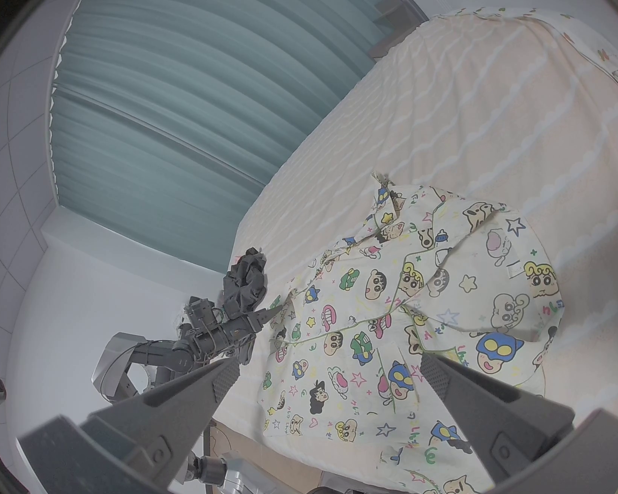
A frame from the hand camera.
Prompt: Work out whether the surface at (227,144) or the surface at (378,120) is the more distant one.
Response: the surface at (227,144)

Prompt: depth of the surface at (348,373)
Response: 27.4 cm

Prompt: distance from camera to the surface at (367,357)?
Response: 26.0 cm

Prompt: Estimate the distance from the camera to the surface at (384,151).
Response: 43.3 cm

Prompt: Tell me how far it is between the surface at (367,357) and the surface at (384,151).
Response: 45.1 cm

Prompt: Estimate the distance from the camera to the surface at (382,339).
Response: 24.0 cm

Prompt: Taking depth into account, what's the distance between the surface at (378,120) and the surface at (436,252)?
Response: 50.2 cm

